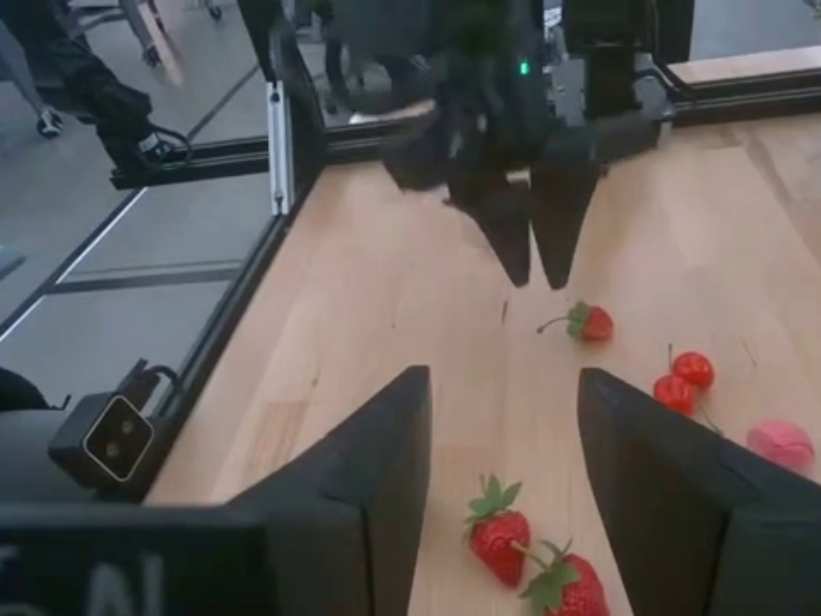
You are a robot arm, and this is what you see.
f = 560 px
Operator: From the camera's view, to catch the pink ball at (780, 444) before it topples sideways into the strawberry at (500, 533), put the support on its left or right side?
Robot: left
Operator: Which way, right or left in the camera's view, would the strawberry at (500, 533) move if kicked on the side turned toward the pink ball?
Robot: left
